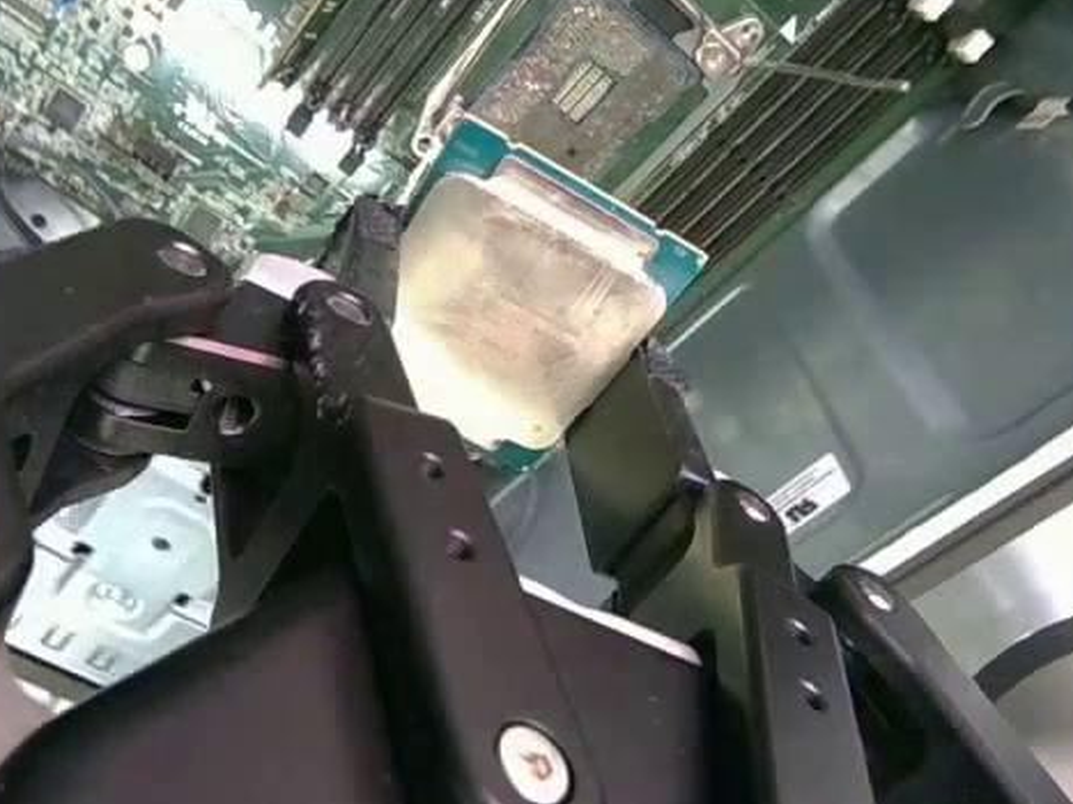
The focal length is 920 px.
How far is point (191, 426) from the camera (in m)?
0.10
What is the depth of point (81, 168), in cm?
31.7
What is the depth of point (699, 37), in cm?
28.5
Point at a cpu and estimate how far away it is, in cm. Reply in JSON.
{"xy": [518, 302], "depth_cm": 14.3}
